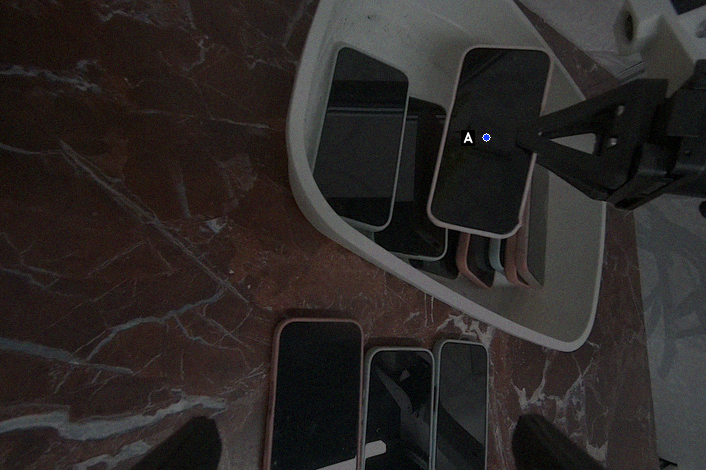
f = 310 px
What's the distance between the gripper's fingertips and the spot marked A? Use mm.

231 millimeters.

